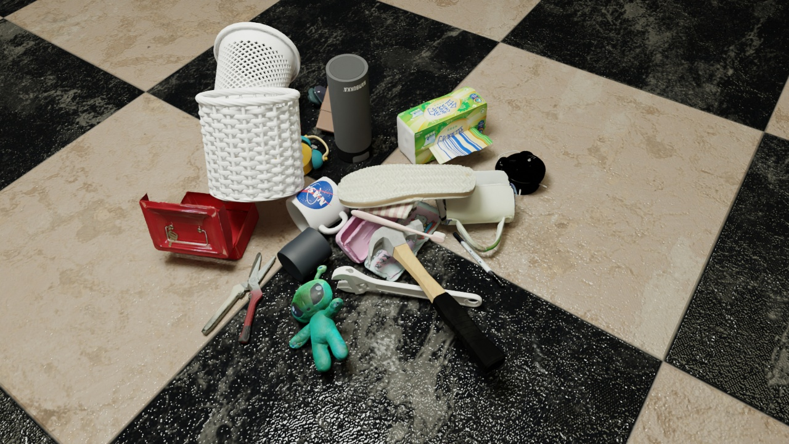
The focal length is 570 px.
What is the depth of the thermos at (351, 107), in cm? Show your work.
Edges: (346, 53), (353, 162)
True size parallel to the image plane ≈ 23.1 cm
Size in the image = √((353 − 346)² + (162 − 53)²) = 109 px
Depth = focal length × true size ÷ size in the image = 570 × 23.1 ÷ 109 = 120.8 cm
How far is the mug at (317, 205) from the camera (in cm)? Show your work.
Edges: (308, 185), (336, 233)
True size parallel to the image plane ≈ 11.1 cm
Size in the image = √((336 − 308)² + (233 − 185)²) = 56 px
Depth = focal length × true size ÷ size in the image = 570 × 11.1 ÷ 56 = 113.0 cm
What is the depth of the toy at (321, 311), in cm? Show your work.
Edges: (317, 267), (326, 370)
True size parallel to the image plane ≈ 18.1 cm
Size in the image = √((326 − 317)² + (370 − 267)²) = 103 px
Depth = focal length × true size ÷ size in the image = 570 × 18.1 ÷ 103 = 100.2 cm
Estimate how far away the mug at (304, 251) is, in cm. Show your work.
Edges: (286, 271), (323, 235)
True size parallel to the image plane ≈ 9.8 cm
Size in the image = √((323 − 286)² + (271 − 235)²) = 52 px
Depth = focal length × true size ÷ size in the image = 570 × 9.8 ÷ 52 = 107.4 cm
